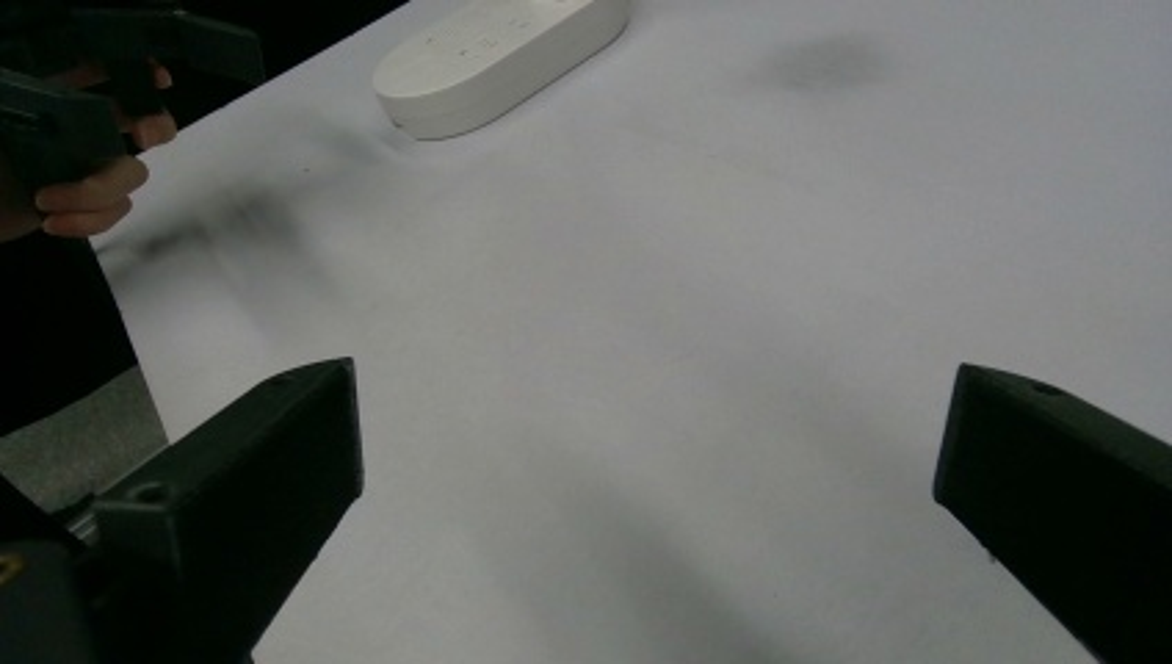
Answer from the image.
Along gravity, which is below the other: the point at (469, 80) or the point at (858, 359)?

The point at (858, 359)

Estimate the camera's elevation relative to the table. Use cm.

17.0 cm

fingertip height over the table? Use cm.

8.2 cm

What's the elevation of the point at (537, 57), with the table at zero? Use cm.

1.9 cm

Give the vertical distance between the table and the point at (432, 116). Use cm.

1.7 cm

